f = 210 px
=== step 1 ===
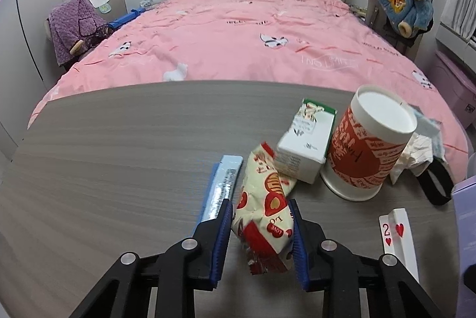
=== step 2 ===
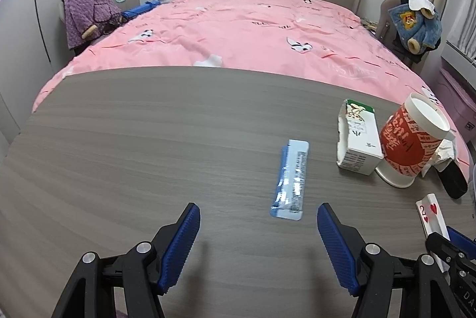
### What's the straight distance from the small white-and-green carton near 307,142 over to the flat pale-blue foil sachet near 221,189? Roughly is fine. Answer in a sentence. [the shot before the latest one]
Measured point to point, the small white-and-green carton near 307,142 and the flat pale-blue foil sachet near 221,189 are 8 cm apart.

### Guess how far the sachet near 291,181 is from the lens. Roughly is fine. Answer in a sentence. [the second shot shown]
From the lens, the sachet near 291,181 is about 17 cm away.

